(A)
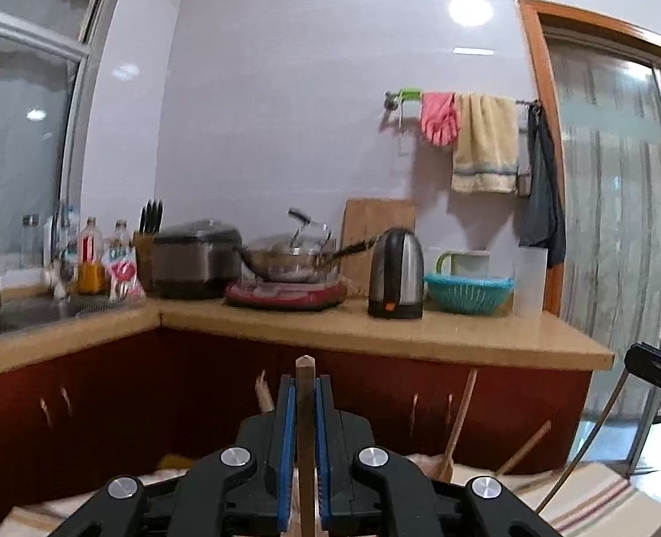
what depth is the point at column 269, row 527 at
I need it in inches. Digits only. 2.1
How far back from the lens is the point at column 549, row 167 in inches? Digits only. 40.8
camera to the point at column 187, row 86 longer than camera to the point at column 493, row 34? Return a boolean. True
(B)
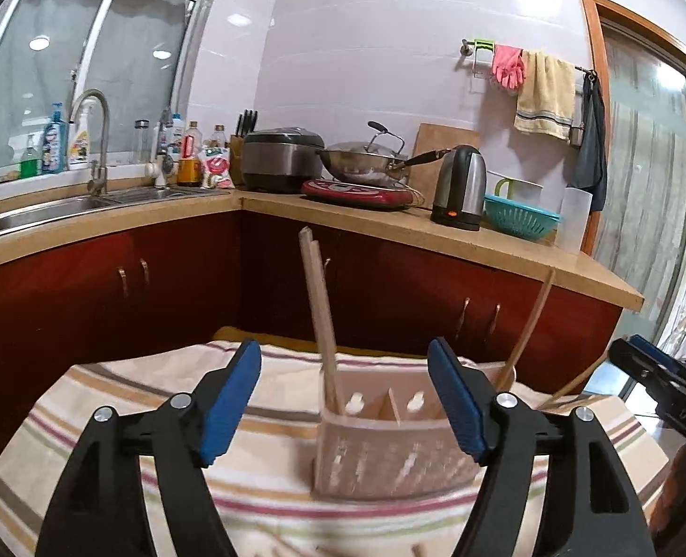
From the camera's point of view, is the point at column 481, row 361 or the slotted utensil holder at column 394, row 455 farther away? point at column 481, row 361
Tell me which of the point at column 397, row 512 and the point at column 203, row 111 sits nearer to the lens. point at column 397, row 512
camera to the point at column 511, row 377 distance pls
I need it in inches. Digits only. 9.3
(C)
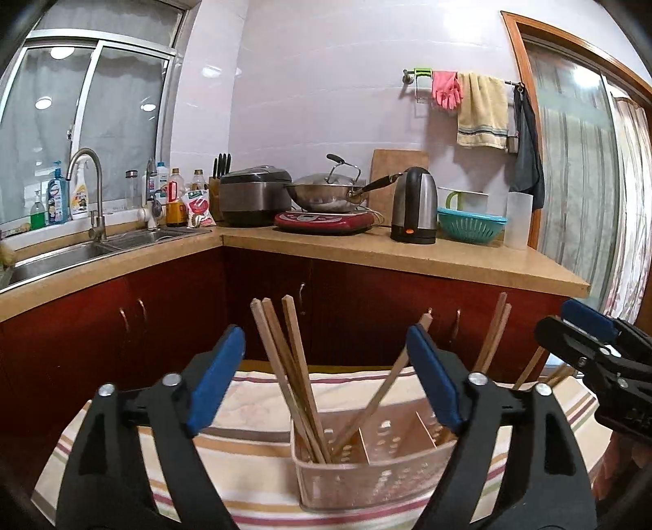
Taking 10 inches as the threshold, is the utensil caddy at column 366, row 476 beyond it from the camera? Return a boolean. False
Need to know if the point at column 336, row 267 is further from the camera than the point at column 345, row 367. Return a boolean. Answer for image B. True
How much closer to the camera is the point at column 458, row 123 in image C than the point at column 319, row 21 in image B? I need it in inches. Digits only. 9.4
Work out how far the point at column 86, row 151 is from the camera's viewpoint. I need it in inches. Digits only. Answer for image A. 46.0
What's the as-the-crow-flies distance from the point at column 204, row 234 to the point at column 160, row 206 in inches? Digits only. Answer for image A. 13.1
